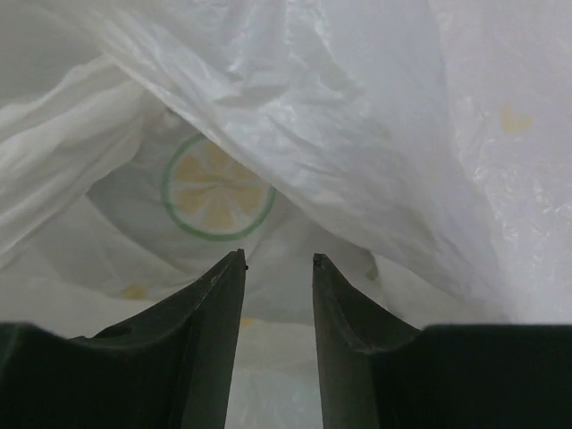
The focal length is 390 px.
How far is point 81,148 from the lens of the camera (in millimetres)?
195

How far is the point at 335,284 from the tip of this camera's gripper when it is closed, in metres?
0.046

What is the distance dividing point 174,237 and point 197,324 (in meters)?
0.150

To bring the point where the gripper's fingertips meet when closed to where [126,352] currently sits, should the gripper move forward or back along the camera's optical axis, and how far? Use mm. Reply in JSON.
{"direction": "back", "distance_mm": 102}

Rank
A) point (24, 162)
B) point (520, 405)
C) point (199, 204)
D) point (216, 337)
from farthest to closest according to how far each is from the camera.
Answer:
point (199, 204) → point (24, 162) → point (216, 337) → point (520, 405)

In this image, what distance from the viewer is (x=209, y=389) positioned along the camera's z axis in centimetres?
9.0

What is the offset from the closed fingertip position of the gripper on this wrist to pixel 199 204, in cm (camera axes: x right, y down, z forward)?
(-4.6, -2.4, 7.6)

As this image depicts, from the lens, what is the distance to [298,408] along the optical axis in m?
0.230

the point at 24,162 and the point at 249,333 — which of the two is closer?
the point at 24,162

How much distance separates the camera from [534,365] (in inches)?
1.22

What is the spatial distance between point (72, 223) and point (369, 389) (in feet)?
0.662

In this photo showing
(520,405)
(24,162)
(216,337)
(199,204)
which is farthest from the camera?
(199,204)

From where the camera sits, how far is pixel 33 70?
213 millimetres

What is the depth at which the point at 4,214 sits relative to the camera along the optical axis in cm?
18.9

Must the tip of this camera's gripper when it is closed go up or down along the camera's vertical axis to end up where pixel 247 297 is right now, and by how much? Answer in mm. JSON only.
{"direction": "down", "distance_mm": 30}

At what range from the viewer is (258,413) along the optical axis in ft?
0.751

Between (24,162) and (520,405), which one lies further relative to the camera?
(24,162)

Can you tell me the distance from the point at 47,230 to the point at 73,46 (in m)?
0.102

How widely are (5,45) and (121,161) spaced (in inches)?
3.55

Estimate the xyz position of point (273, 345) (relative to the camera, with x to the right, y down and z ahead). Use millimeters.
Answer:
(-7, 77, 229)

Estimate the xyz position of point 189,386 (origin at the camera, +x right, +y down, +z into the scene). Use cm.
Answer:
(-1.8, 3.3, 7.4)

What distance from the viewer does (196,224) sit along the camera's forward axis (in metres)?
0.225

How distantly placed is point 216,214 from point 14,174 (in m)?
0.101

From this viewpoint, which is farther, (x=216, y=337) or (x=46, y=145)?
(x=46, y=145)

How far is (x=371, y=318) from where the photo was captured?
84 millimetres

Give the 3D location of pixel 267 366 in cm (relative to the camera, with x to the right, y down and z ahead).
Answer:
(-1.1, 9.0, 22.9)

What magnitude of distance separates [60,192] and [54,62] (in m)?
0.076
